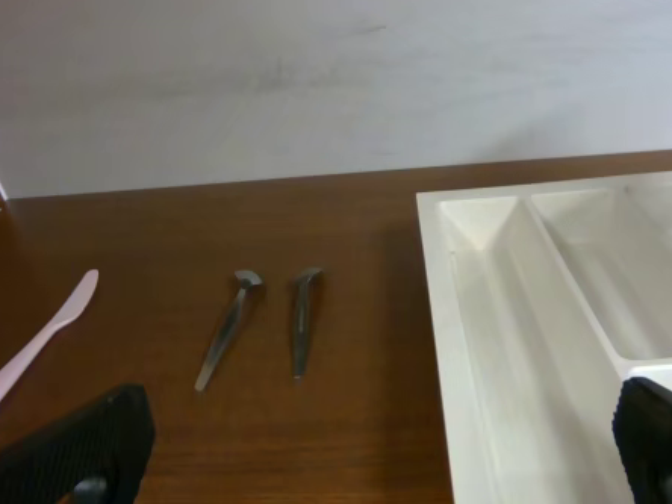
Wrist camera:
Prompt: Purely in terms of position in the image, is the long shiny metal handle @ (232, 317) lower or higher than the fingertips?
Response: higher

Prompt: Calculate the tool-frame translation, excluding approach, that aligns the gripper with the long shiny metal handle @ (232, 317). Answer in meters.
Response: left by 0.125 metres; down by 0.161 metres

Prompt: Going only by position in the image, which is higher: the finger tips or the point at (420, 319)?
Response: the point at (420, 319)

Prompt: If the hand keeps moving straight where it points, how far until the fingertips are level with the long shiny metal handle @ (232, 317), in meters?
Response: around 0.252 metres

